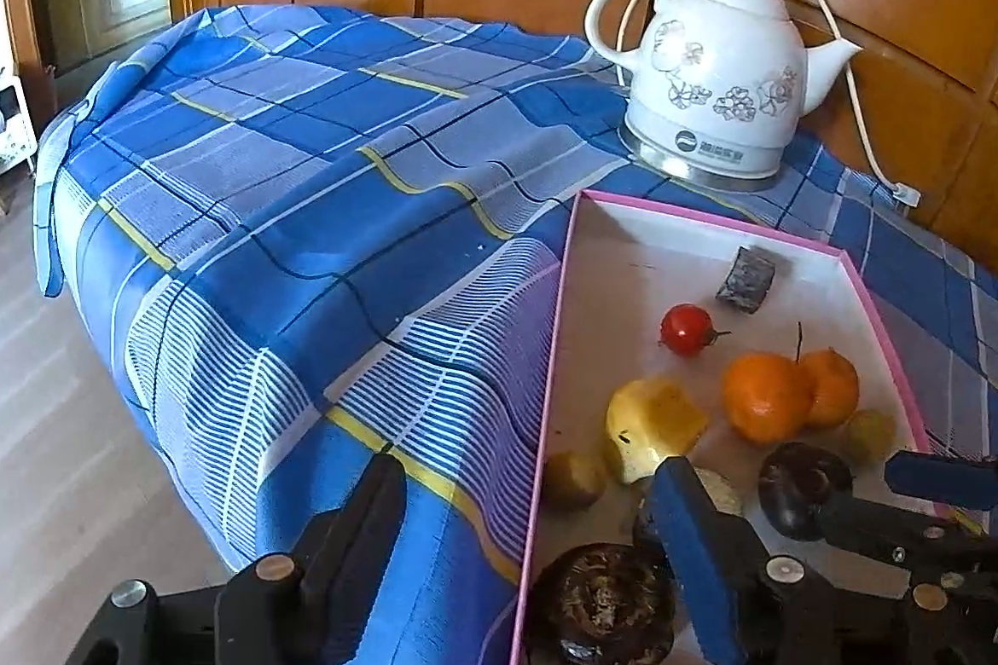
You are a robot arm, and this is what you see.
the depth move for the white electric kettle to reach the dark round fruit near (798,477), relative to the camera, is closer
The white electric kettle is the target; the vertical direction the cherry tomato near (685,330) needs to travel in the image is up.
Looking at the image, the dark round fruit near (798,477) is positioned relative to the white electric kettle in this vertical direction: down.
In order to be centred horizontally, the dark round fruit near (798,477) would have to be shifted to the left.
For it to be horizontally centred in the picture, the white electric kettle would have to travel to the left.
